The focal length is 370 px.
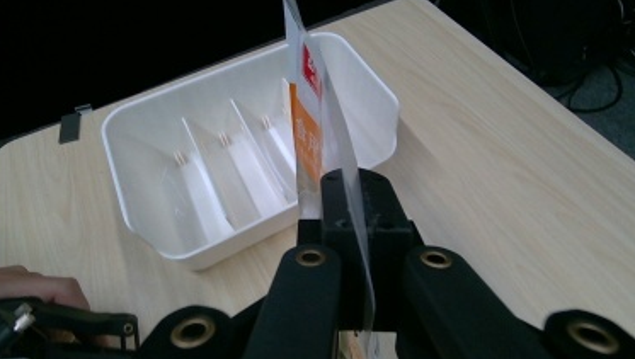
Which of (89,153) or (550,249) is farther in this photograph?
(89,153)

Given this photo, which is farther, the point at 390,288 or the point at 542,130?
the point at 542,130

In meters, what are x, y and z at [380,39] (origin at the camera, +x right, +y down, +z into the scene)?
(0.085, -0.189, 0.495)

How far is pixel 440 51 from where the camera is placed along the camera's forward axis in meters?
0.476

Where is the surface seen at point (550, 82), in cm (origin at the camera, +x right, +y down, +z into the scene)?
(82.3, -34.3, 129.5)

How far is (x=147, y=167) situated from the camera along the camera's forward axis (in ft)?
1.188

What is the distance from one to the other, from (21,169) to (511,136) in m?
0.542

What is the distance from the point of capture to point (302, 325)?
0.055 m

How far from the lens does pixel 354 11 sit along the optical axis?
1286 millimetres

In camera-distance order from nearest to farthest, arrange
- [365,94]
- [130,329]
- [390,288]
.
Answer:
[390,288] < [130,329] < [365,94]

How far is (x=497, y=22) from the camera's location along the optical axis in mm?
1264

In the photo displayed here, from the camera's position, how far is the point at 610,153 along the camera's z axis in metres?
0.379

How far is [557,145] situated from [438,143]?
122 millimetres

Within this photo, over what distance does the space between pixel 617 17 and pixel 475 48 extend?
1.168m

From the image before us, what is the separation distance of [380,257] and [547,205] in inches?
13.46

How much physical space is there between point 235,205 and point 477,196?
0.236 m

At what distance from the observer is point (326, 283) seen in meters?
0.064

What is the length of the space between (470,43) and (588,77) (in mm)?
1163

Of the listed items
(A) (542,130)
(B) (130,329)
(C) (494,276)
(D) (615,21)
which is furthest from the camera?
(D) (615,21)

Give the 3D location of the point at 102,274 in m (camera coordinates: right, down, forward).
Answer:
(-0.197, 0.088, 0.339)

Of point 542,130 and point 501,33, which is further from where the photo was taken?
point 501,33

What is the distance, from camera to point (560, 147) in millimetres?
385

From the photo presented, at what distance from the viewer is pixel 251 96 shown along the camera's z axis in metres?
0.376
